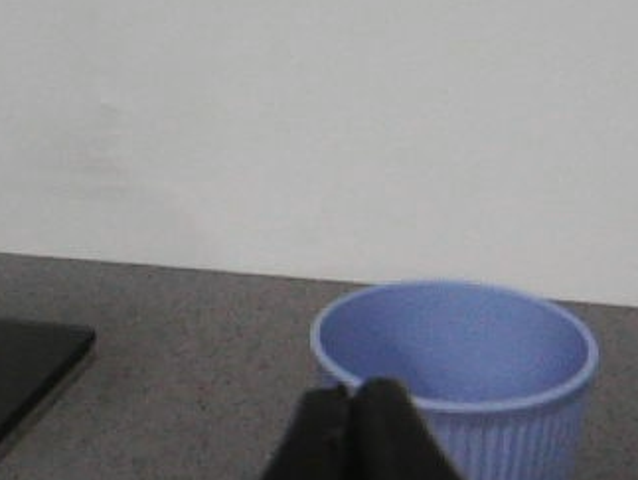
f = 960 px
[request] In the actual world, pixel x=216, y=390 is how far from pixel x=443, y=153 (inches)?
[reply] 7.6 inches
[request] What's the distance from my viewpoint to pixel x=54, y=109 (inches)?
[reply] 23.3 inches
[request] camera to pixel x=443, y=153 longer than camera to pixel x=216, y=390? Answer yes or no.
[reply] yes
[request] How far is pixel x=368, y=366 from me, looking through this camera (inches)?
[reply] 12.3 inches
[request] In this picture, how far from the camera is pixel x=133, y=301 (inches)?
[reply] 22.0 inches
[request] What's the z-distance of pixel x=4, y=186 from the camera (inches)?
[reply] 24.2 inches
